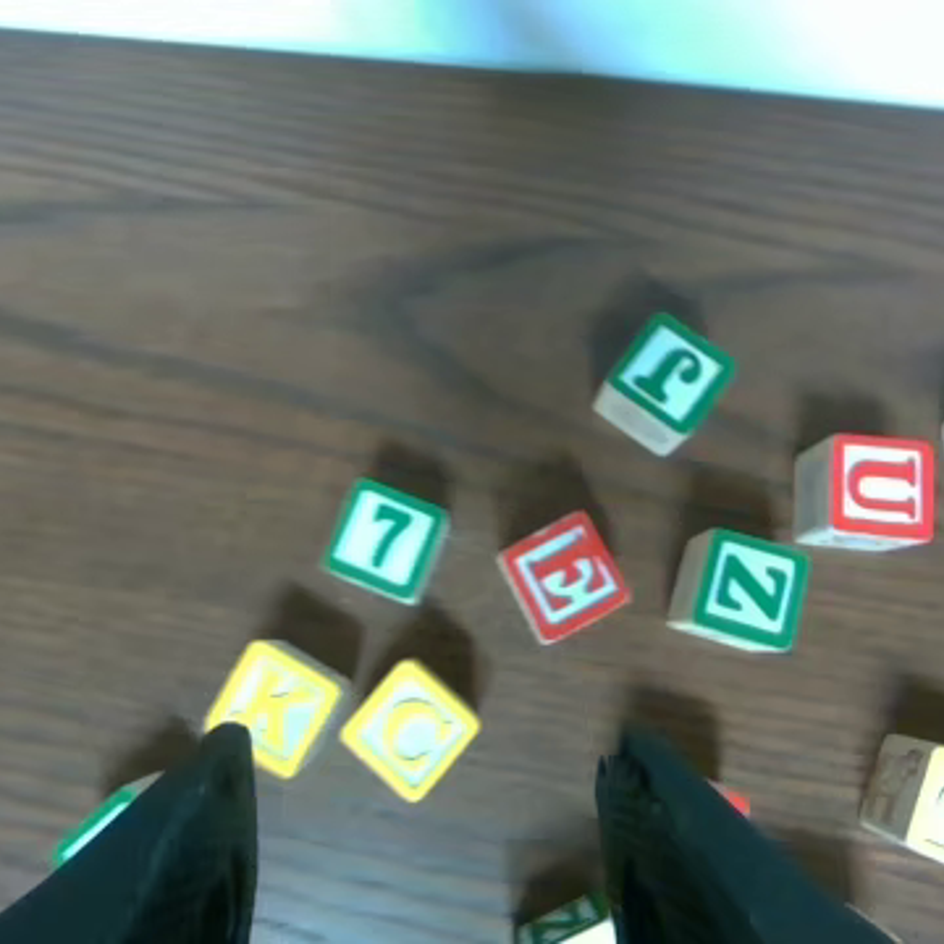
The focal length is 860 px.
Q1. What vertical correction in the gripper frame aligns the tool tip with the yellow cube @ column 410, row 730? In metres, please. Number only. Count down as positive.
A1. 0.102

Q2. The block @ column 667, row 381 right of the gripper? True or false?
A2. true

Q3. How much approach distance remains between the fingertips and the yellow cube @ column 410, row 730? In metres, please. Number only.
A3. 0.116

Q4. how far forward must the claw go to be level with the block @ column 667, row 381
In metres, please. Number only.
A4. 0.177

